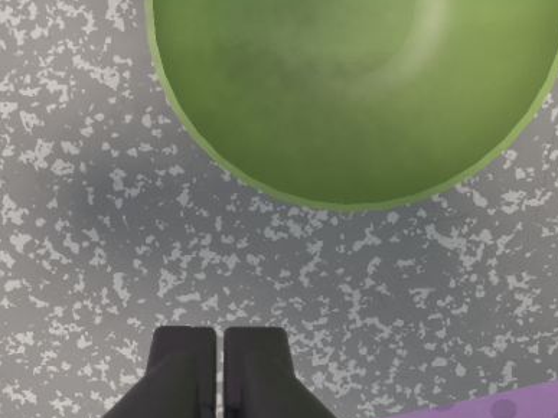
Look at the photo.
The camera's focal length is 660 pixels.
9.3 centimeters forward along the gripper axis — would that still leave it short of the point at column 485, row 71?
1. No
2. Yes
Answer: 2.
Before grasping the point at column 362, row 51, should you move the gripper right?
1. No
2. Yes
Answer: 2.
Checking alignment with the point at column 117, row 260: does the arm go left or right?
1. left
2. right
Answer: 1.
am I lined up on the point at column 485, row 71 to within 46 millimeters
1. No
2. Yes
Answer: 1.
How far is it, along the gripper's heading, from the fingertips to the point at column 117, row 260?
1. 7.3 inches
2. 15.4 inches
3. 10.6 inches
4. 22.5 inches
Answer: 1.
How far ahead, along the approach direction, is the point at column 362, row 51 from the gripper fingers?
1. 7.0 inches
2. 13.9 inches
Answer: 1.
